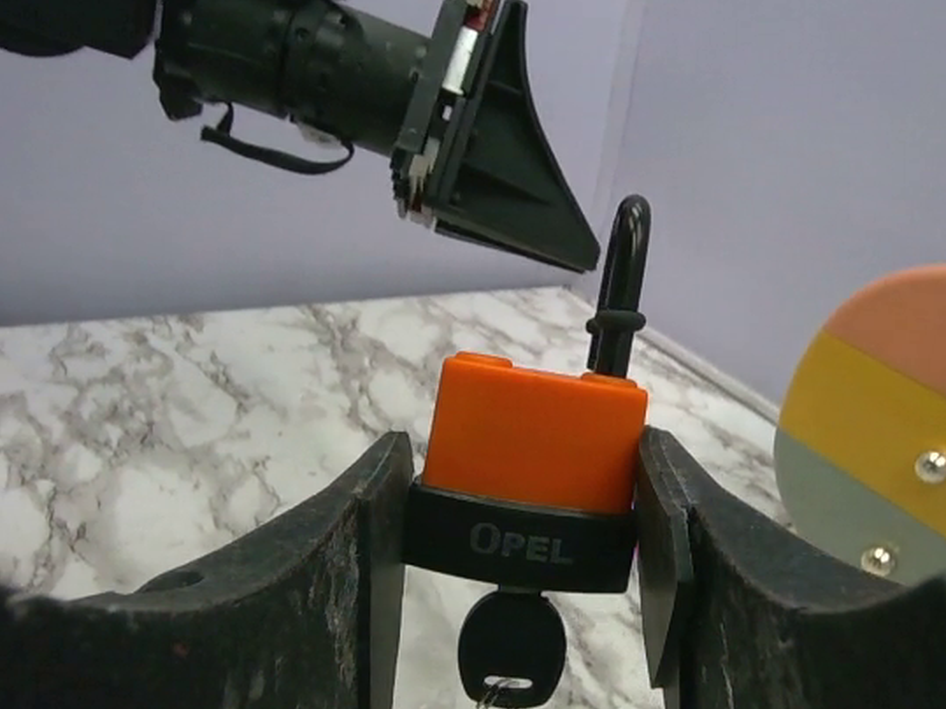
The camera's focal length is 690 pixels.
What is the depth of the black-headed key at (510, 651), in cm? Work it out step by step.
True size ≈ 2.2 cm
Opposite edges: (458, 651), (566, 651)
Size in pixels = 566 − 458 = 108 px
Distance from the camera = focal length × true size / size in pixels = 690 × 2.2 / 108 = 14.1 cm
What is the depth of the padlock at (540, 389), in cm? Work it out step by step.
True size ≈ 4.0 cm
Opposite edges: (440, 380), (646, 399)
Size in pixels = √((646 − 440)² + (399 − 380)²) = 207 px
Distance from the camera = focal length × true size / size in pixels = 690 × 4.0 / 207 = 13.3 cm
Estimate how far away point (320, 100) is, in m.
0.29
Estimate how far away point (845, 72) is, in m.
0.67
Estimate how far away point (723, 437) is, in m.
0.68
